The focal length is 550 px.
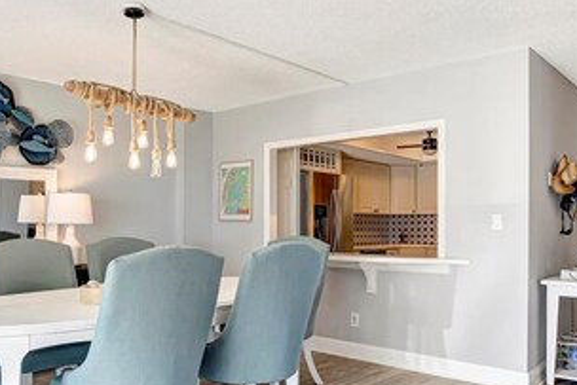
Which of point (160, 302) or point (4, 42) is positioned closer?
point (160, 302)

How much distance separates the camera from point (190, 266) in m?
2.06

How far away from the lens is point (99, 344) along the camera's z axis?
192cm

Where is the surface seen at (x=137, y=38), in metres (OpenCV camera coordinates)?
(-0.97, -0.96, 3.42)

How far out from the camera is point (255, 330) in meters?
2.55

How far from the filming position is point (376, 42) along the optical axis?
368cm

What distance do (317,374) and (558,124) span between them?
262cm

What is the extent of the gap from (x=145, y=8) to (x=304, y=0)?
85 cm

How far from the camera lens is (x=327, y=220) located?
6323 millimetres

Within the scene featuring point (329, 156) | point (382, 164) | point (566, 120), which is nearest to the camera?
point (566, 120)

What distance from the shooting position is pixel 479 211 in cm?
404

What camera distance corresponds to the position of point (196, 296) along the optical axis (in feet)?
6.94

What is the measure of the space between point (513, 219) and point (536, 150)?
497 mm

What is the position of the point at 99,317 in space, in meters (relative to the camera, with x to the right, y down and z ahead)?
(-0.70, 0.46, 1.92)

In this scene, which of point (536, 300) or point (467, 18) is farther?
point (536, 300)

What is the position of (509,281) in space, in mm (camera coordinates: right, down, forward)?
(1470, 616, 3887)

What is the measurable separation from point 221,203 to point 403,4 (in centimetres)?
301

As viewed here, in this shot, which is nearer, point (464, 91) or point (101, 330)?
point (101, 330)

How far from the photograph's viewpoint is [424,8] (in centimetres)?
314

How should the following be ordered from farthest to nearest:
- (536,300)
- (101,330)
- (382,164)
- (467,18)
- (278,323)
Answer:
(382,164) > (536,300) > (467,18) > (278,323) > (101,330)

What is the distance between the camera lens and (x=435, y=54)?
3.98 meters

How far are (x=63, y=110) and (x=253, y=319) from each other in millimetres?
2855

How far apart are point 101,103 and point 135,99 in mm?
202
